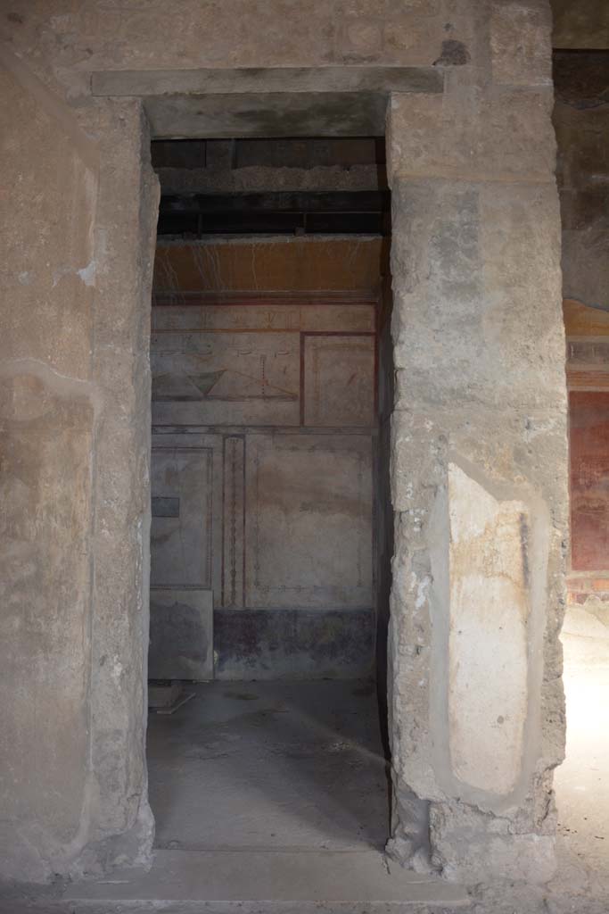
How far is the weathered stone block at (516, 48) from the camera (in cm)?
233.4
